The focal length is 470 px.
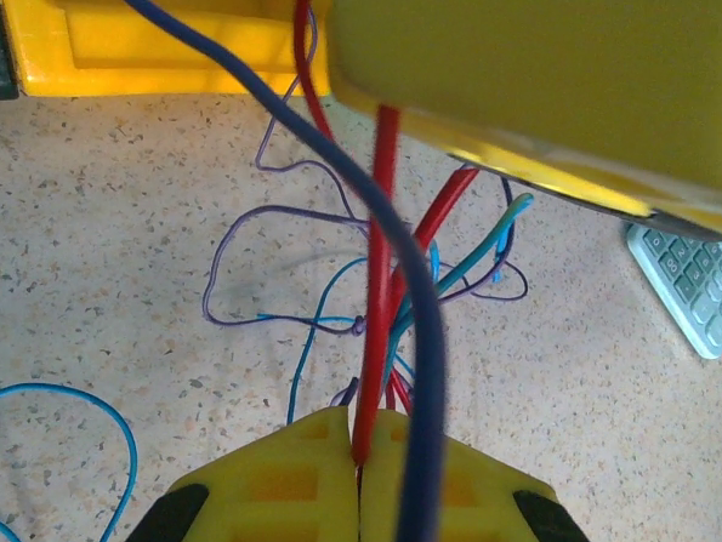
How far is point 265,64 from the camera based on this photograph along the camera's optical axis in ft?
0.622

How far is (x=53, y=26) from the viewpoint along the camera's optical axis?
0.461 ft

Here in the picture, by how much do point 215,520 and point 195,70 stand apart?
16.2 cm

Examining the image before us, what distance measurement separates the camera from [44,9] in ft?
0.449

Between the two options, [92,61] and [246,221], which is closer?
[92,61]

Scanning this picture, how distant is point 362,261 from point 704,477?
29.3 cm

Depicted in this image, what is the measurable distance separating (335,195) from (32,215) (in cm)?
12.7

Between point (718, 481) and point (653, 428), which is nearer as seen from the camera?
point (653, 428)

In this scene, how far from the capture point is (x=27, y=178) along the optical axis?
6.62 inches

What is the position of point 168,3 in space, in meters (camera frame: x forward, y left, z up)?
(0.207, 0.087, 0.120)

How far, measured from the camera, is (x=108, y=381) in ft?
0.546

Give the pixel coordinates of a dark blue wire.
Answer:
[431, 377]

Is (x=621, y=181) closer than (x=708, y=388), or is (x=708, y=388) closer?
(x=621, y=181)

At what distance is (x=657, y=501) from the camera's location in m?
0.297

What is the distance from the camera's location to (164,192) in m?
0.192

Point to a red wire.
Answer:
(379,279)

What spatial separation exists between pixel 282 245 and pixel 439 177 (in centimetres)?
10.8

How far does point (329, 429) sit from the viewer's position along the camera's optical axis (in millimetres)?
82

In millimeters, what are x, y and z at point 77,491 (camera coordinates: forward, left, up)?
(154, 94, -74)
